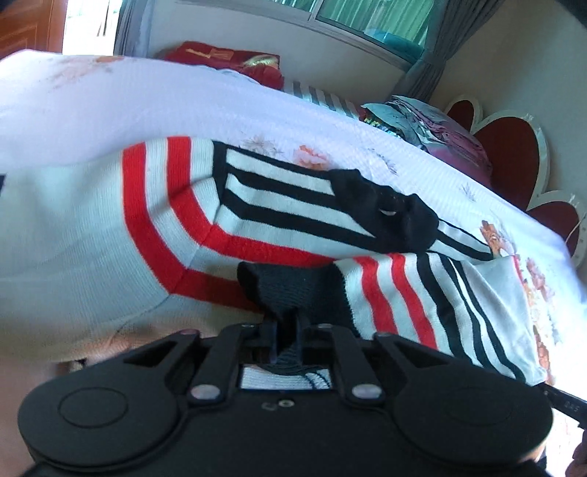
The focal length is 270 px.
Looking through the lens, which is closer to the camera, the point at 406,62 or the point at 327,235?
the point at 327,235

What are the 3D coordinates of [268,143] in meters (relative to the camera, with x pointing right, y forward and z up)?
(-0.021, 0.295, 0.120)

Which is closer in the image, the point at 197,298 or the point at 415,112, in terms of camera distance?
the point at 197,298

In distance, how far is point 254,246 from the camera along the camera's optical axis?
7.55 inches

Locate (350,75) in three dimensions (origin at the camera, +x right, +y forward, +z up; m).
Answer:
(0.414, 1.499, 1.141)

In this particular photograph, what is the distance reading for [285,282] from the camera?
0.536 feet

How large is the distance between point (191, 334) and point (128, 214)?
115 mm

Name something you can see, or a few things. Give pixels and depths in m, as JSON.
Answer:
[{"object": "bed", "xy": [110, 99], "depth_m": 0.253}, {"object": "sweater", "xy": [91, 228], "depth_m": 0.143}]

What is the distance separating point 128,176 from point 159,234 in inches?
2.25

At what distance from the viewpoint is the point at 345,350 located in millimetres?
83

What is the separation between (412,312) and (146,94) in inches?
15.29

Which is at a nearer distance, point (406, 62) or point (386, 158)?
point (386, 158)

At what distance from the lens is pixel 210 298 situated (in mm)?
152

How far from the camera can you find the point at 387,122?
3.592 ft

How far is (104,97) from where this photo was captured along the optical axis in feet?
0.820

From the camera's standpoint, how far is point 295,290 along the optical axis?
0.163 metres

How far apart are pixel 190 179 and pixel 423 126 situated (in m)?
1.096

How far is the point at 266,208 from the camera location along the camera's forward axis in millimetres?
221
